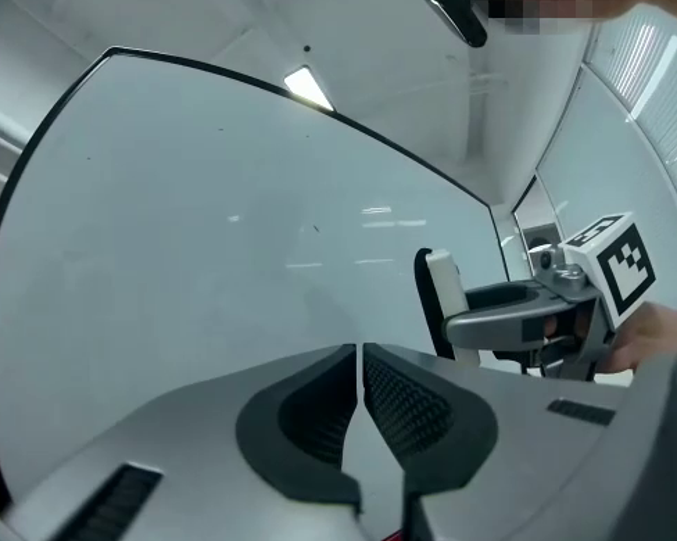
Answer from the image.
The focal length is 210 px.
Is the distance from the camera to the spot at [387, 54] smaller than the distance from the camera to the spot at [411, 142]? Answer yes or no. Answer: yes
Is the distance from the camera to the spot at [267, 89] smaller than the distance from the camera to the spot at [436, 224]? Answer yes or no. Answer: yes
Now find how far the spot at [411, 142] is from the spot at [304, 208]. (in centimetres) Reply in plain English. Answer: 276.8 centimeters
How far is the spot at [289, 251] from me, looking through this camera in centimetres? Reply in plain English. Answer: The depth is 25.4 centimeters.
